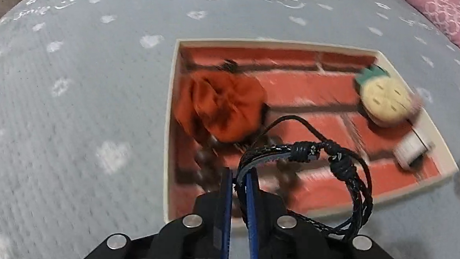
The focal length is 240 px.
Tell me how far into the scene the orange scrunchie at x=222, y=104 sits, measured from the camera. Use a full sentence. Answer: The range from the camera to the orange scrunchie at x=222, y=104 is 20.4 cm.
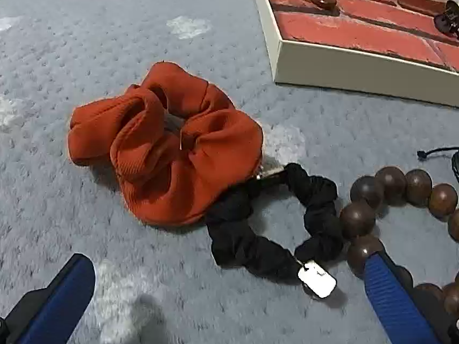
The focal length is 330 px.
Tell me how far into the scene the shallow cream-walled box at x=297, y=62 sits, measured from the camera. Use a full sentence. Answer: The range from the camera to the shallow cream-walled box at x=297, y=62 is 21.6 cm.
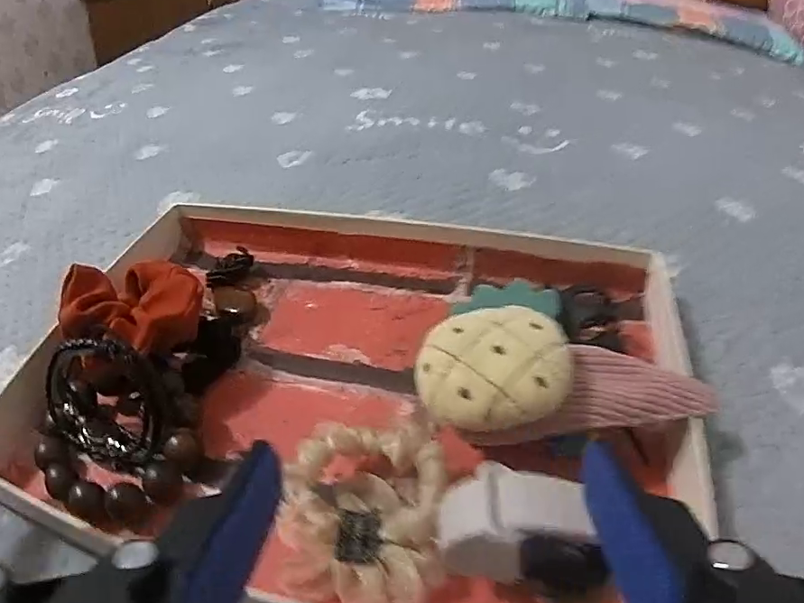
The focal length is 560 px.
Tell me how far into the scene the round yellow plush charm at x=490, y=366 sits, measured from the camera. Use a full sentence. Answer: The range from the camera to the round yellow plush charm at x=490, y=366 is 20.1 cm.
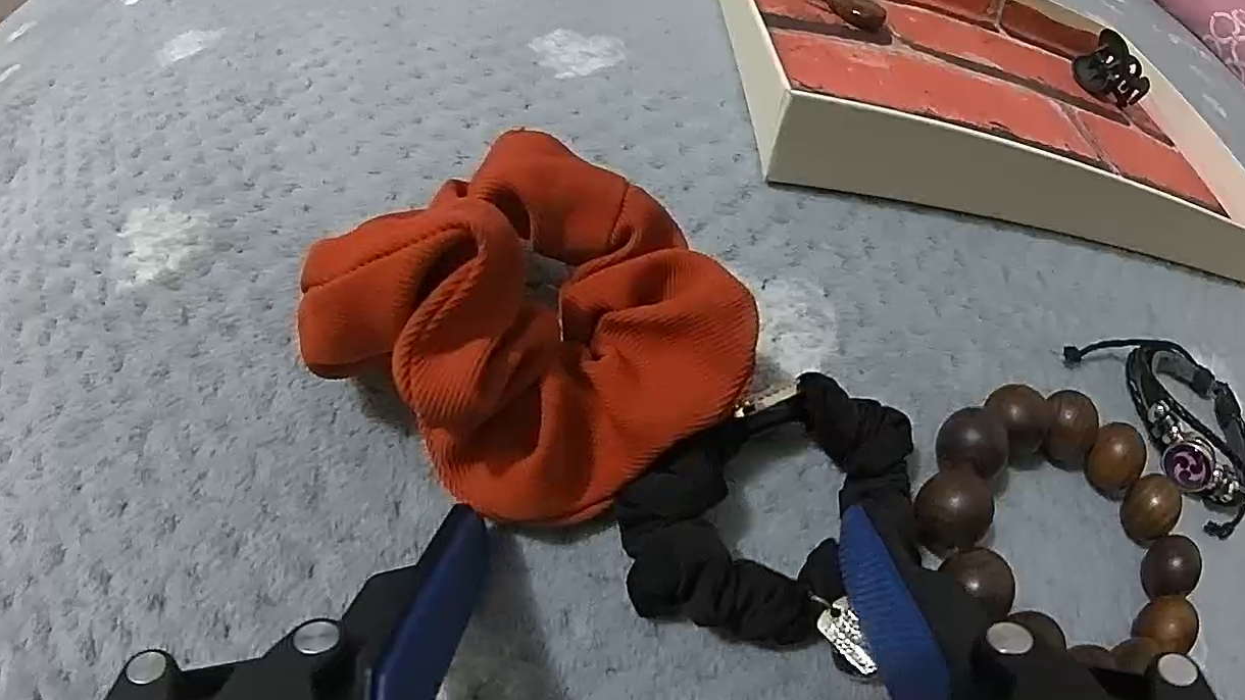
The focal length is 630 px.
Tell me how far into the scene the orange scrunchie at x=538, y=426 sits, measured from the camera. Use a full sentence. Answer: The range from the camera to the orange scrunchie at x=538, y=426 is 11.7 cm.
